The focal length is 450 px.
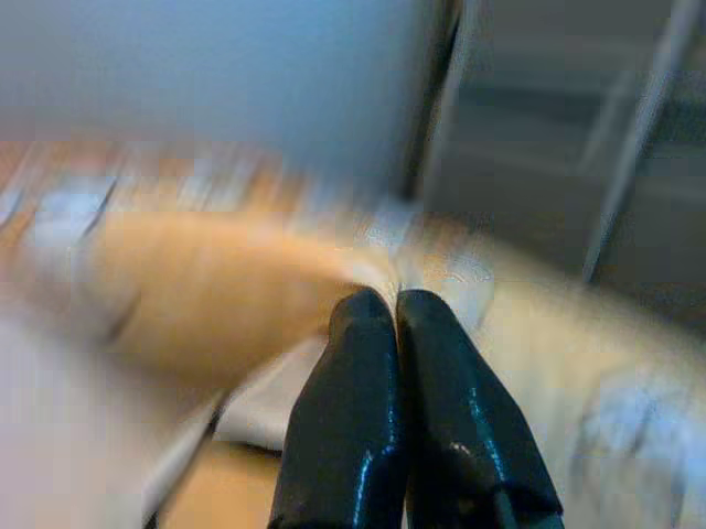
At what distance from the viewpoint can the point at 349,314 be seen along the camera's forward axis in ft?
0.269

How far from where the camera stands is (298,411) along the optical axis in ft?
0.218

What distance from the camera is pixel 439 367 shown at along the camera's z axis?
6.8cm

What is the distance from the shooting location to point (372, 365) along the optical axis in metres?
0.067

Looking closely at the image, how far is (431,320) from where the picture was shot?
0.079 metres

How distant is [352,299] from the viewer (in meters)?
0.089
